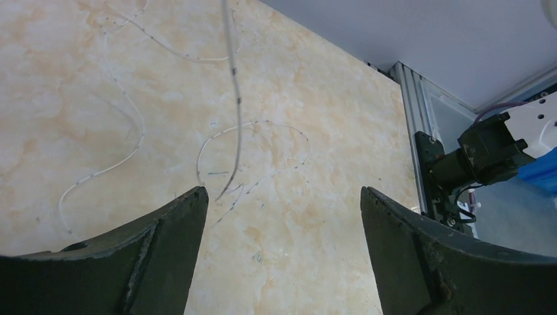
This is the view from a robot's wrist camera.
**Would you say the spot at pixel (x=149, y=52) or the spot at pixel (x=513, y=179) is farther from the camera?**
spot at pixel (x=513, y=179)

**is the camera less than 0.7 metres away from the spot at pixel (x=169, y=125)**
Yes

**Estimate the extra distance from the camera to the spot at pixel (x=24, y=16) compared with the spot at pixel (x=73, y=196). Measure in meters.**
0.054

**How far is the spot at pixel (x=73, y=196) away from the spot at pixel (x=431, y=161) (meters)?**
0.532

